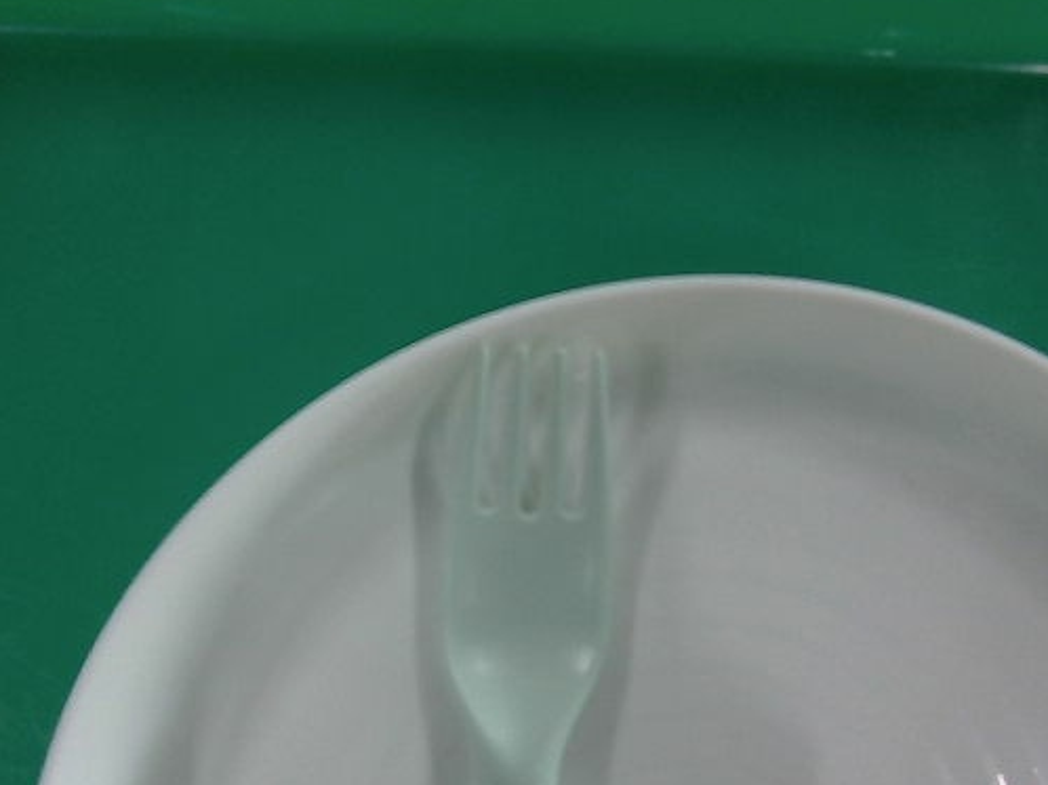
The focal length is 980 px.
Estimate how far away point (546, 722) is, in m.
0.15
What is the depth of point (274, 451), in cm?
13.4
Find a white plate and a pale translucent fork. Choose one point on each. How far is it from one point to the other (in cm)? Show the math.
White plate: at (895, 731), depth ≈ 15.1 cm
Pale translucent fork: at (529, 504), depth ≈ 14.5 cm
Difference across the image ≈ 6.7 cm
Depth difference = 15.1 - 14.5 = 0.6 cm
Straight-line distance = √(difference across the image² + depth difference²) = √(6.7² + 0.6²) = 6.7 cm
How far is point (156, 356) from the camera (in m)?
0.15
